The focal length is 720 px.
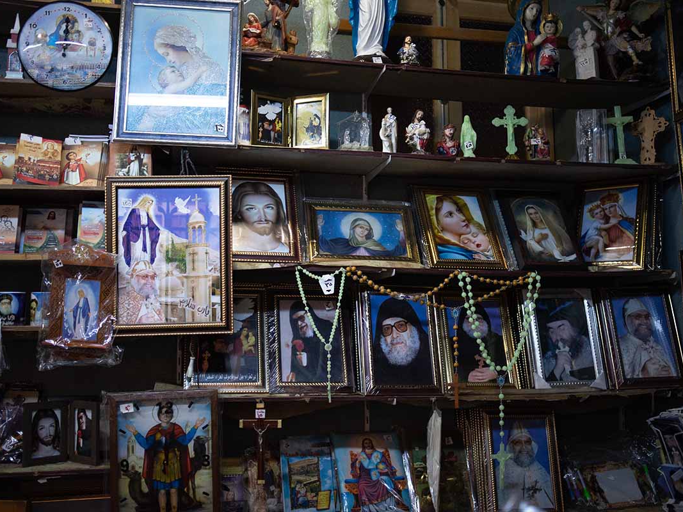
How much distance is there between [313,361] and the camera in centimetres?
330

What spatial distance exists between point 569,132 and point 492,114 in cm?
44

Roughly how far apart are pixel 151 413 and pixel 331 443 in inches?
33.6

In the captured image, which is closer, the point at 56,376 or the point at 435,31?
the point at 56,376

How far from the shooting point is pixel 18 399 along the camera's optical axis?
3.09 m

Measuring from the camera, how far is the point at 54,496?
2.89m

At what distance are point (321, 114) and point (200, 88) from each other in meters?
0.58

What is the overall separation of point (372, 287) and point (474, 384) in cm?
67

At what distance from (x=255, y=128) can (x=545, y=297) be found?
5.40 ft

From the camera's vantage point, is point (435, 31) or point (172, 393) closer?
point (172, 393)

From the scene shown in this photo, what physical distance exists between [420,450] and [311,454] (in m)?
0.51

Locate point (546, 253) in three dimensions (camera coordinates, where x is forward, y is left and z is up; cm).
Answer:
(359, -102, 1)

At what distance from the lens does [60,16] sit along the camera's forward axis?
10.1ft

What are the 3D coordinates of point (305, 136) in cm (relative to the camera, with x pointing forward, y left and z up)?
(340, 17, 56)

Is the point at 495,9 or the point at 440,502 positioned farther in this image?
the point at 495,9

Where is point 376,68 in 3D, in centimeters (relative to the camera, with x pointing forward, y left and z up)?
(340, -17, 88)

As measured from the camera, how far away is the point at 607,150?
365cm

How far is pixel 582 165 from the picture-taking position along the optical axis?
3.53 metres

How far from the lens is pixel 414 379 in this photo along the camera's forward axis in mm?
3325

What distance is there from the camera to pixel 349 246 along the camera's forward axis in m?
3.41

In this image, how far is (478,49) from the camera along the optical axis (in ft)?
13.0
